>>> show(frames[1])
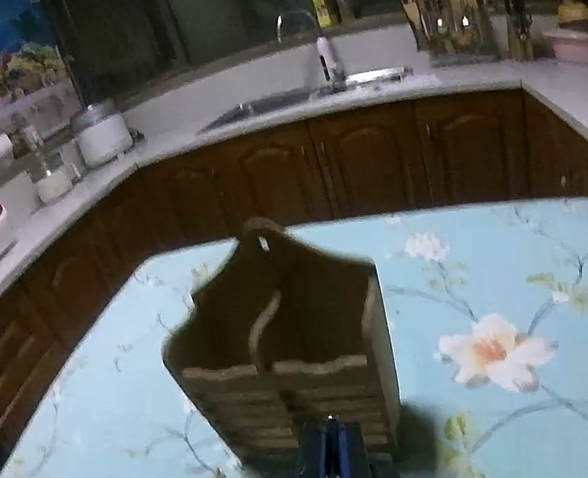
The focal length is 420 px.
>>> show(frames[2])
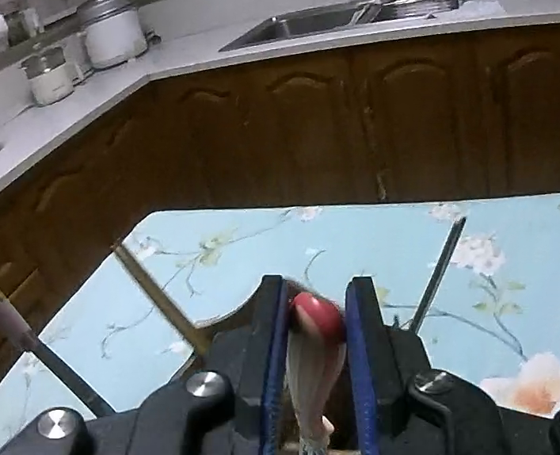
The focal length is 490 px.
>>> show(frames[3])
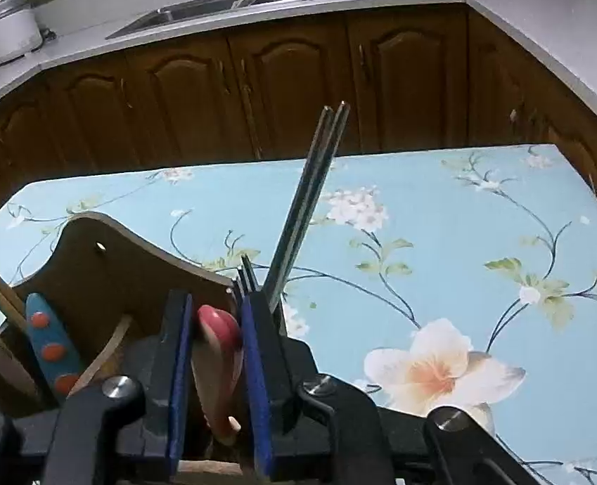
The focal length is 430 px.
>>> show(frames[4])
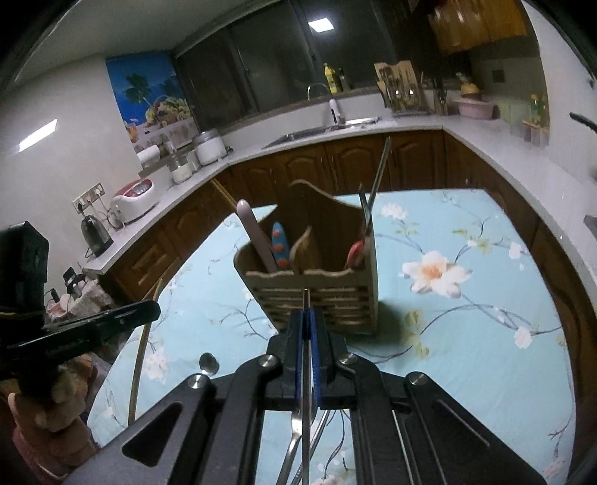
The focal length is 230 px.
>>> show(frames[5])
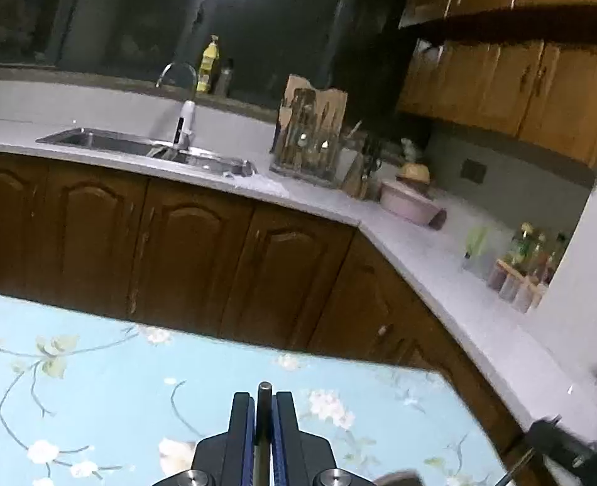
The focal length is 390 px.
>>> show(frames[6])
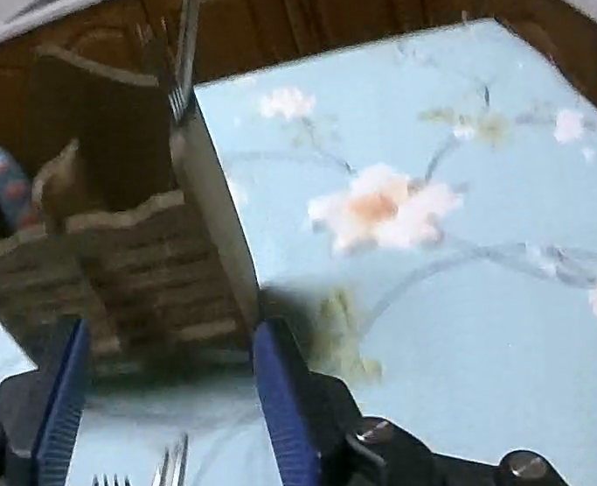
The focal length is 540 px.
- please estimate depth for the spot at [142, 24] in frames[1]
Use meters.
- 1.98 meters
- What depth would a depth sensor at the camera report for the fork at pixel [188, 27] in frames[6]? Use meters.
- 0.24 meters
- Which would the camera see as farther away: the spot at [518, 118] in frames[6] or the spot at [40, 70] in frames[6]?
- the spot at [518, 118] in frames[6]
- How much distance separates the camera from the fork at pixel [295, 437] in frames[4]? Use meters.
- 0.19 meters
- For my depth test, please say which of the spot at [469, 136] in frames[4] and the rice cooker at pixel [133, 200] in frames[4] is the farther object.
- the rice cooker at pixel [133, 200] in frames[4]
